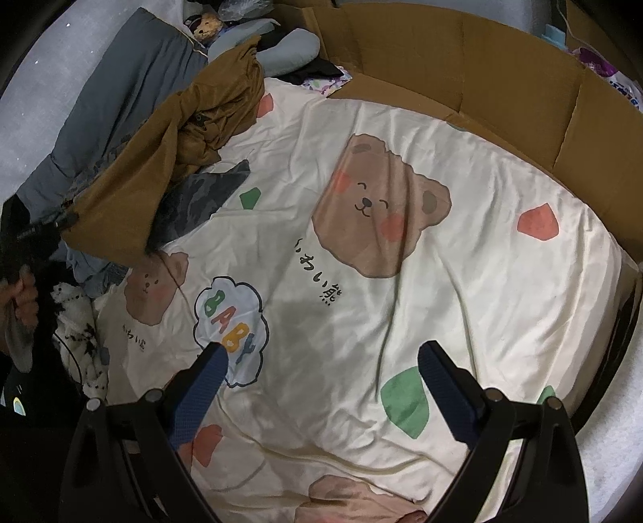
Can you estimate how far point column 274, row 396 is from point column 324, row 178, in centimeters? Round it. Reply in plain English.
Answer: The vector from point column 324, row 178 to point column 274, row 396 has a length of 30 cm.
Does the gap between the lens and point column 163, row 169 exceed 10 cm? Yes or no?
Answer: yes
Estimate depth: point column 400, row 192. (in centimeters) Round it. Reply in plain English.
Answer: Point column 400, row 192 appears at a camera distance of 30 cm.
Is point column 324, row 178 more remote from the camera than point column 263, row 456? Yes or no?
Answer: yes
